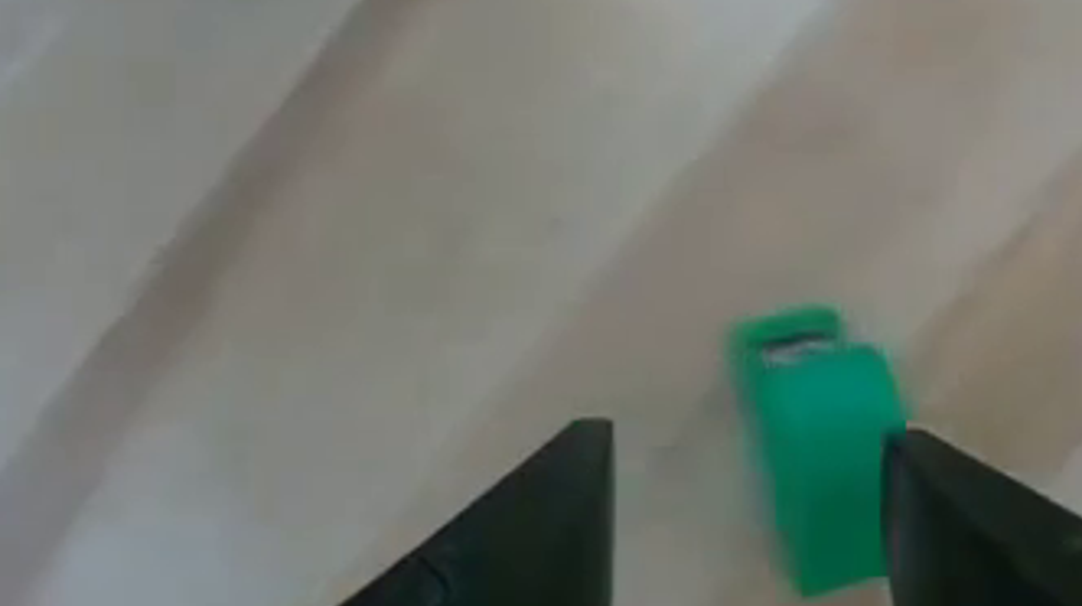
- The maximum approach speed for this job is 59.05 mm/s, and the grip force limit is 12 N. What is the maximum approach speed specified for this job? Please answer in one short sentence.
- The maximum approach speed is 59.05 mm/s.
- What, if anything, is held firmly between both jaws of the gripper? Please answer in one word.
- Nothing
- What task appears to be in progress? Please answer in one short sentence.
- The gripper appears to be approaching a small green object in order to pick it up.
- Give me the longest visible dimension of the green stapler at [816, 451]. (in centimetres) A rough figure will do.
- 4cm or so.
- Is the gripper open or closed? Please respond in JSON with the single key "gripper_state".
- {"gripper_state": "open"}
